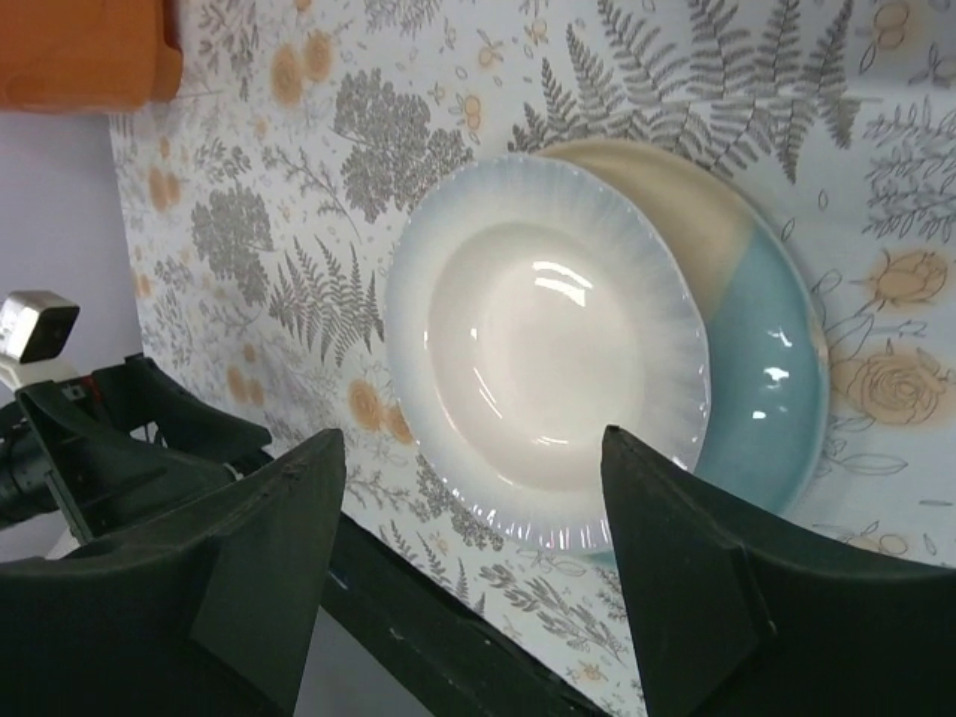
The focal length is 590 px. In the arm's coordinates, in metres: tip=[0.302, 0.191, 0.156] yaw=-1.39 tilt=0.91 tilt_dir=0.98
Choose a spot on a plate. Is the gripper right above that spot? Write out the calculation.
Plate: pixel (542, 320)
Going straight down, the gripper lands at: (662, 357)
Offset right in the image ≈ -0.072 m
Offset up in the image ≈ 0.000 m
Image right, in the arm's axes = (cos(yaw), sin(yaw)) = (cos(-1.39), sin(-1.39)) = (0.180, -0.984)
Image up, in the arm's axes = (-sin(yaw), cos(yaw)) = (0.984, 0.180)
Move = offset right * image right + offset up * image up = -0.072 * (0.180, -0.984) + 0.000 * (0.984, 0.180) = (-0.013, 0.071) m
Goal = tip + move = (0.302, 0.191) + (-0.013, 0.071) = (0.289, 0.262) m
Distance to move = sqrt((-0.013)^2 + 0.071^2) = 0.072 m
Lined up (within 0.02 m)? 0.072 >= 0.02, so no
